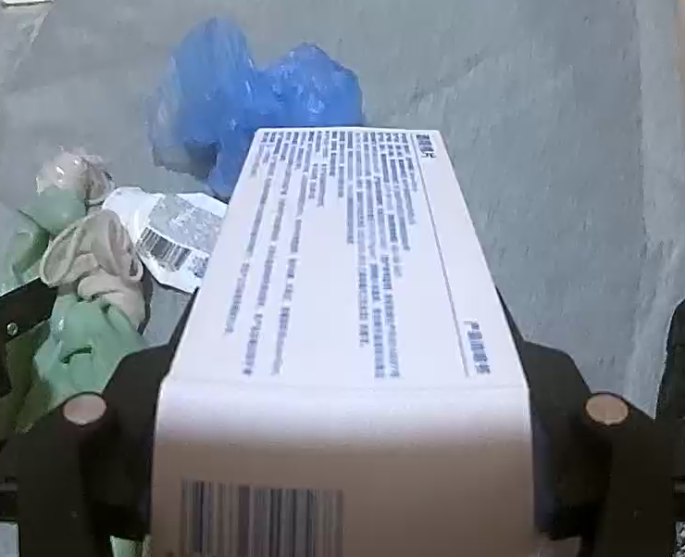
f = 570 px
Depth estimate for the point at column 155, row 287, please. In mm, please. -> approximately 241 mm
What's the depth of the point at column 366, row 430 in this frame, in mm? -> approximately 76 mm
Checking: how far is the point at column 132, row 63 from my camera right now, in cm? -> approximately 37.4 cm
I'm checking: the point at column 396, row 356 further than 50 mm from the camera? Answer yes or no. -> yes
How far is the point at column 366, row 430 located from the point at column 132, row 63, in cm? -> approximately 38.0 cm
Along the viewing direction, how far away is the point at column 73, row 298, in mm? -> approximately 215 mm
